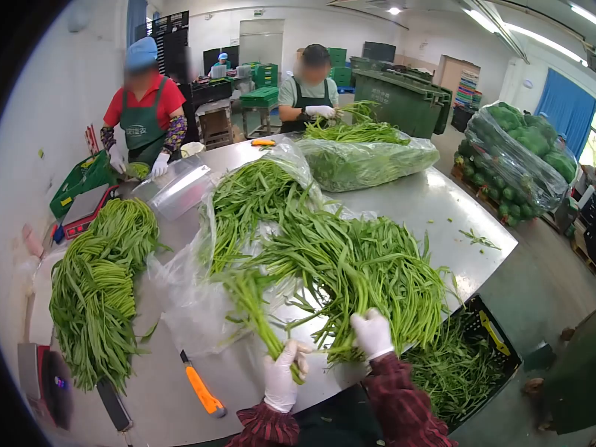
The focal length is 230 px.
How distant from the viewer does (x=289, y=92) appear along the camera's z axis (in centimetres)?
130.8

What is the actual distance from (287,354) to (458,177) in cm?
336.1

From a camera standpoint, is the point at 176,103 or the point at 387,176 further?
the point at 176,103

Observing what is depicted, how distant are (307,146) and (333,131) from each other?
0.936 feet

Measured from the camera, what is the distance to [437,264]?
0.644 m

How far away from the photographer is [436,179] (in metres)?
1.019

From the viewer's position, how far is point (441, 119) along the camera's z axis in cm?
242.4

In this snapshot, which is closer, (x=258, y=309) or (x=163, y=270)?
(x=258, y=309)

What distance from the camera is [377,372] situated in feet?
1.028

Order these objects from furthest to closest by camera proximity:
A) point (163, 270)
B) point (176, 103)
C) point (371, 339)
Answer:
point (176, 103) > point (163, 270) > point (371, 339)

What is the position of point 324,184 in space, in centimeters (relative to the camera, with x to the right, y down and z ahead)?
(10.2, -15.3, 89.6)

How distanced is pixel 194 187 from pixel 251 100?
79.95 inches

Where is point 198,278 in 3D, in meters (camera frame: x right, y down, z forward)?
(-0.295, 0.153, 0.610)

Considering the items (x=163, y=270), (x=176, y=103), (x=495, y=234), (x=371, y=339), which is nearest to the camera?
(x=371, y=339)

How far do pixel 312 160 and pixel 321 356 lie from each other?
28.03 inches

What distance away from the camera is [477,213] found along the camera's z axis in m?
0.841

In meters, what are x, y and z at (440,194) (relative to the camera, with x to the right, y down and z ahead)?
(0.669, -0.148, 0.928)

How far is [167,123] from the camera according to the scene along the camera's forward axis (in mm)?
1074

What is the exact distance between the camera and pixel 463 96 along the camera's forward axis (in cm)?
460.9

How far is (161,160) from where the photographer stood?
1.075 meters

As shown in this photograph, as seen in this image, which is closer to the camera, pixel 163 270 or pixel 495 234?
pixel 163 270

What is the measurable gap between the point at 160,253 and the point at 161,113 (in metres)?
0.866

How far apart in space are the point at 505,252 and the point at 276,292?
3.073 ft
